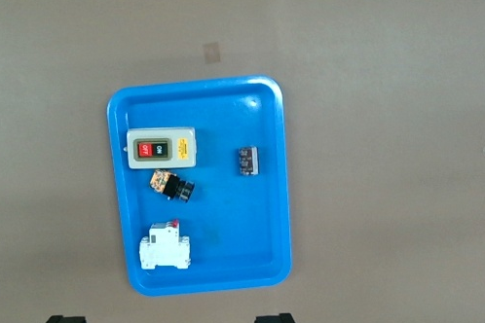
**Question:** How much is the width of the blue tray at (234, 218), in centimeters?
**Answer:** ~26.3 cm.

